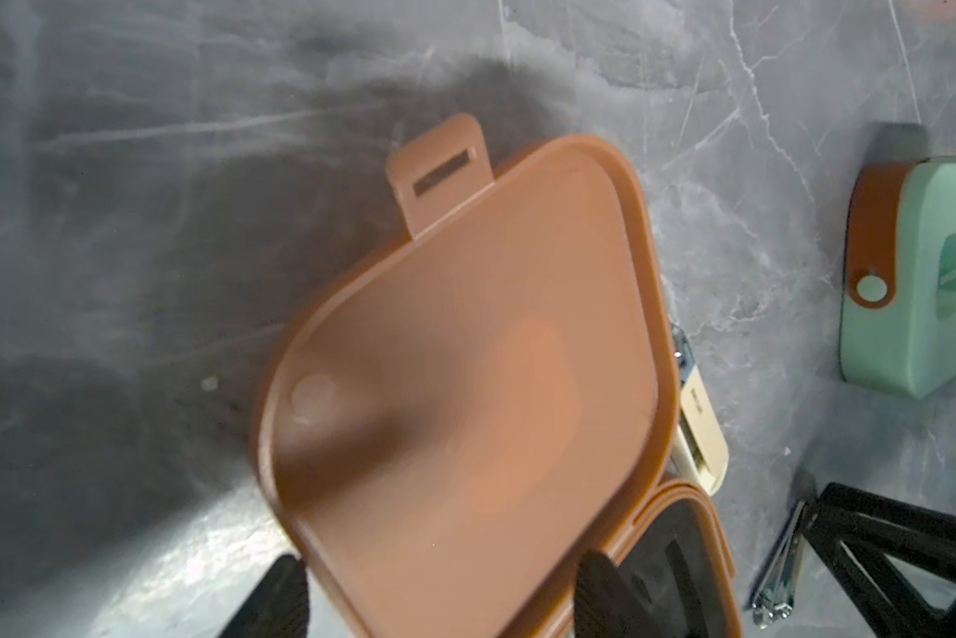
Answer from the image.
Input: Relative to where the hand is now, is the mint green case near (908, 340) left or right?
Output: Right
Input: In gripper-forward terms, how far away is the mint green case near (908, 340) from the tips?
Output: 5.8 inches
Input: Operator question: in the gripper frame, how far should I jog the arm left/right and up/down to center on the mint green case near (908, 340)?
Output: 8.3 inches right, 2.0 inches down
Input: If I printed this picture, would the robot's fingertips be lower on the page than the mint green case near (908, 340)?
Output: Yes
